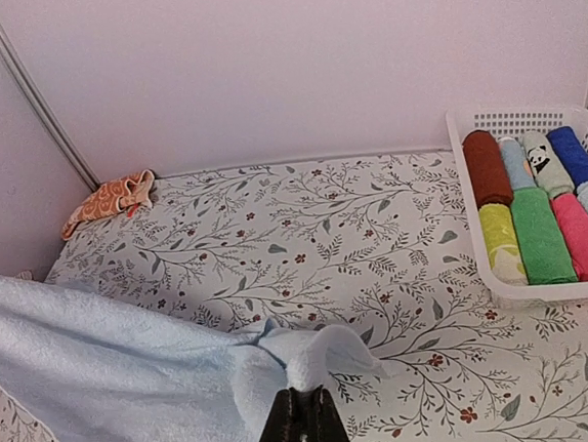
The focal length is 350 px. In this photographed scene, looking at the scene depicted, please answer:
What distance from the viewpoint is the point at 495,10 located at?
40.0cm

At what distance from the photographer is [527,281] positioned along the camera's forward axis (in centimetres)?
31.6

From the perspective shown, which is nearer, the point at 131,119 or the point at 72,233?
the point at 131,119

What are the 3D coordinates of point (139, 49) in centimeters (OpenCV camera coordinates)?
(-29.5, -32.6, 56.9)

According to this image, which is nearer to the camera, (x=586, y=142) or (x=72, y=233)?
(x=586, y=142)

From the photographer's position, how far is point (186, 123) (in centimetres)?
68.5

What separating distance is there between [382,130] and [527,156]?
10.35 inches

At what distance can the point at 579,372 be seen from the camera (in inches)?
10.92

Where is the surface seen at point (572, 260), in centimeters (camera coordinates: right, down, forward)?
(31.6, 4.5, 30.7)

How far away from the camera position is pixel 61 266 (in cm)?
67.8

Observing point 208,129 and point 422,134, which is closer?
point 422,134

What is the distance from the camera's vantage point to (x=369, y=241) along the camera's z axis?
498mm

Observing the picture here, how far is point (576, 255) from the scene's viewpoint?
312 mm

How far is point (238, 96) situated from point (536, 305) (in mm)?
586

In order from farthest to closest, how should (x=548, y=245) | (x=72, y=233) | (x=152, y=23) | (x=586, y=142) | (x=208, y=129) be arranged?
(x=72, y=233), (x=208, y=129), (x=152, y=23), (x=586, y=142), (x=548, y=245)

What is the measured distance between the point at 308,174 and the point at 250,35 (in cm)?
27.2

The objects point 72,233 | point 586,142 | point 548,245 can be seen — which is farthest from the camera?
point 72,233

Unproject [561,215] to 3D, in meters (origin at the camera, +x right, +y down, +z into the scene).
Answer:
(0.347, -0.008, 0.360)

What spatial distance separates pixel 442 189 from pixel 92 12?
71.8 centimetres

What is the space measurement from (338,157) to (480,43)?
0.340 m

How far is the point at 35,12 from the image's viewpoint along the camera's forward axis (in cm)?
51.3

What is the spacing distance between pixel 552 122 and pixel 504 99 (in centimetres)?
9.4

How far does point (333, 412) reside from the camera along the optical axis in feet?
0.251
